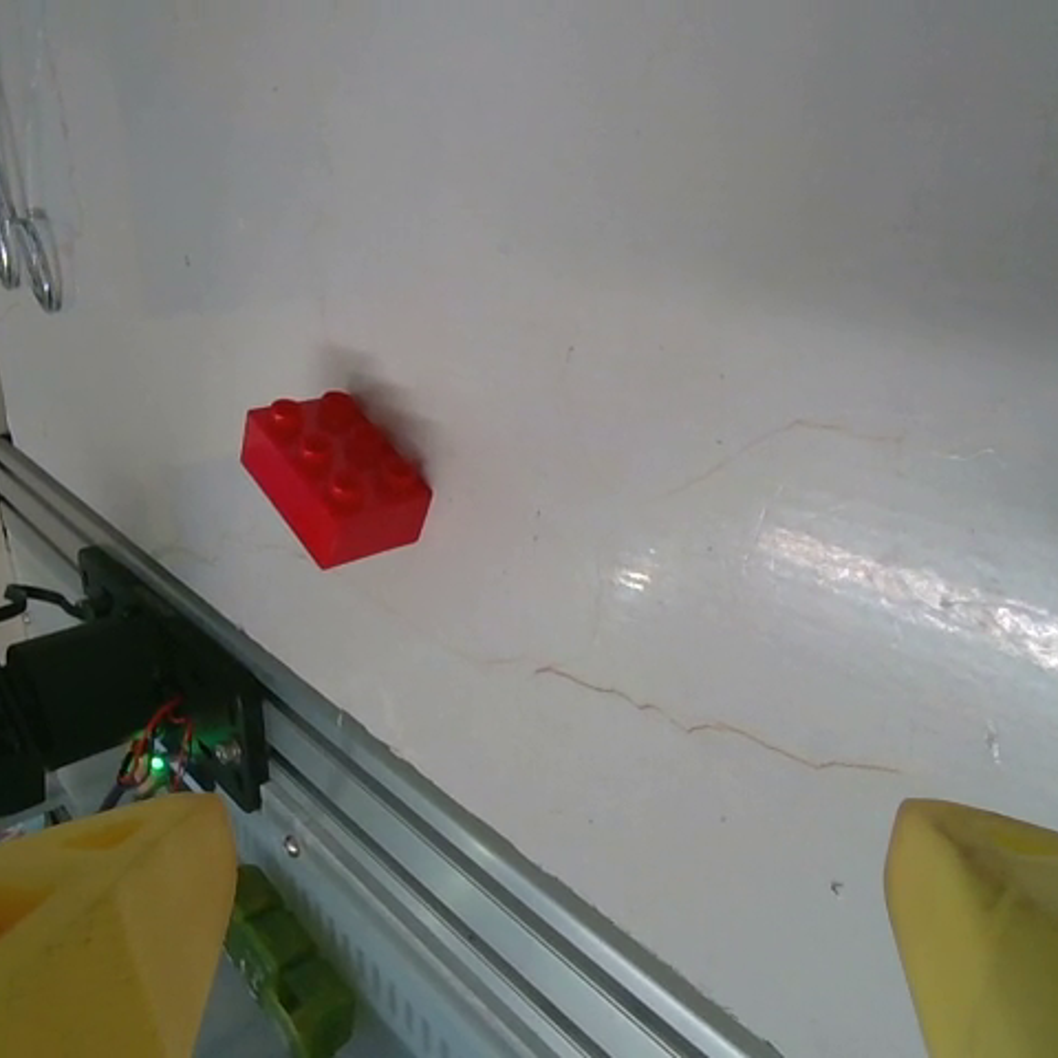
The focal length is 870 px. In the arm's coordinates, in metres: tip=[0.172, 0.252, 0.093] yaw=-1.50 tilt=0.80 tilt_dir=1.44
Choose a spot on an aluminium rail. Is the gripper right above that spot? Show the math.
Aluminium rail: pixel (422, 794)
Spot straight below the gripper: (900, 619)
Offset right in the image ≈ -0.150 m
Offset up in the image ≈ -0.115 m
Image right, in the arm's axes = (cos(yaw), sin(yaw)) = (cos(-1.50), sin(-1.50)) = (0.071, -0.997)
Image up, in the arm's axes = (-sin(yaw), cos(yaw)) = (0.997, 0.071)
Move = offset right × image right + offset up × image up = -0.150 × (0.071, -0.997) + (-0.115) × (0.997, 0.071) = (-0.125, 0.141) m
Goal = tip + move = (0.172, 0.252) + (-0.125, 0.141) = (0.047, 0.393) m
Length of the move = √((-0.125)² + 0.141²) = 0.188 m
Lined up (within 0.02 m)? 0.188 ≥ 0.02, so no
